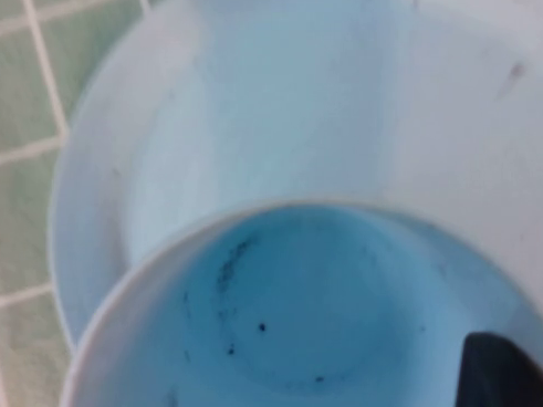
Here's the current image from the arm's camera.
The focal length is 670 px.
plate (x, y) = column 430, row 91
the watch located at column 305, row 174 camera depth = Can't see any watch
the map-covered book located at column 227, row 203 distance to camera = Map-covered book not visible
